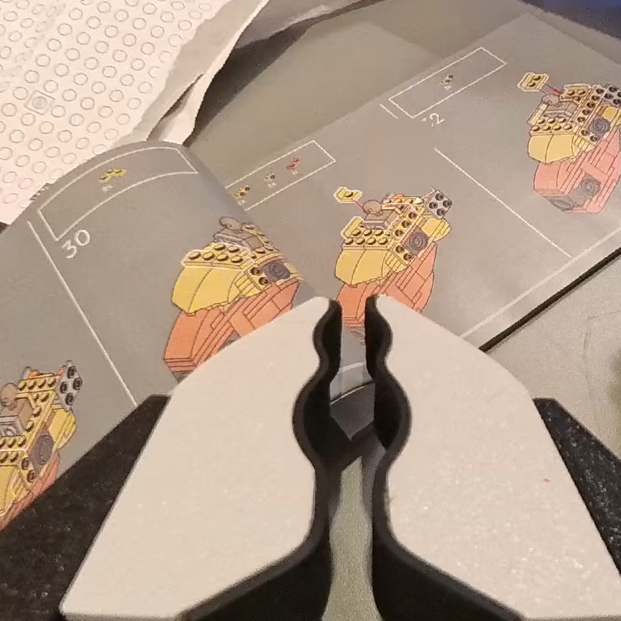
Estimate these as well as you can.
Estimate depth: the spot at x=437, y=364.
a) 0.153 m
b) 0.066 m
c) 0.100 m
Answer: c
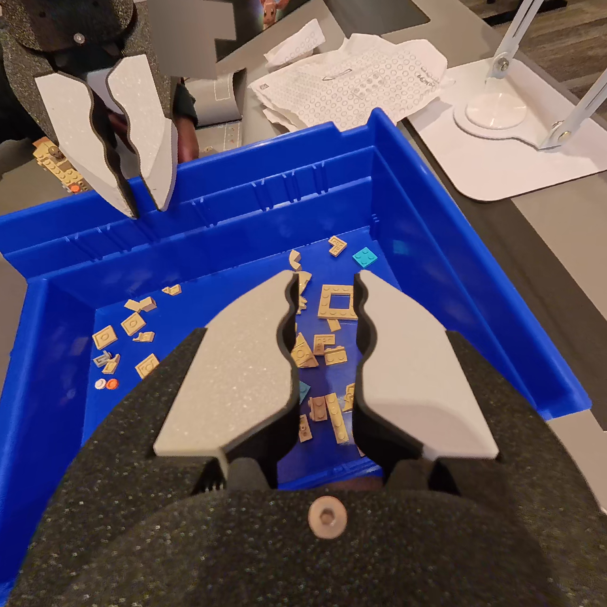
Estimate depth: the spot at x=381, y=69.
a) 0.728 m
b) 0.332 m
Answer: b
